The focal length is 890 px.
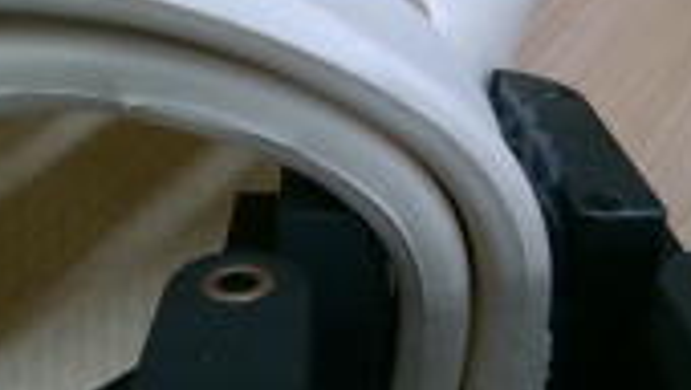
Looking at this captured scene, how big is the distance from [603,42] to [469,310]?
0.610 ft

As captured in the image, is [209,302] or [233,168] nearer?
[209,302]

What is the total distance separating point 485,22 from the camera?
0.328 ft

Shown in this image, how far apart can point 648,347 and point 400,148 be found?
0.096 ft

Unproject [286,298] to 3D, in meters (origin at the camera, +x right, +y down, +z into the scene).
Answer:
(-0.005, 0.008, 0.071)

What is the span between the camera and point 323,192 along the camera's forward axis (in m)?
0.080

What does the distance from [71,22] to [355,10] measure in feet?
0.075

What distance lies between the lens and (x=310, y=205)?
79mm

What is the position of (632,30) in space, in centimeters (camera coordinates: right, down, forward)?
(8.3, -4.8, 25.2)

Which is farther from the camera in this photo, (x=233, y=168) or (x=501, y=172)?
(x=233, y=168)

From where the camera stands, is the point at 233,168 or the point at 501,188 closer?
the point at 501,188

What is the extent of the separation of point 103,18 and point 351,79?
0.77 inches

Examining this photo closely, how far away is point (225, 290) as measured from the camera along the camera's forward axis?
0.075 metres

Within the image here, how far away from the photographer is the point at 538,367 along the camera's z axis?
83 millimetres

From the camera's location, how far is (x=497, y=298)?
0.080 meters

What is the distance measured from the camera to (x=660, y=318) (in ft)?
0.242

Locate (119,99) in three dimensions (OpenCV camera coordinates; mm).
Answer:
(-18, -8, 70)

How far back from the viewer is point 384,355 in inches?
3.31

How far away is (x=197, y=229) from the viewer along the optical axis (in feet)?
0.540

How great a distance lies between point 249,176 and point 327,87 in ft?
0.327
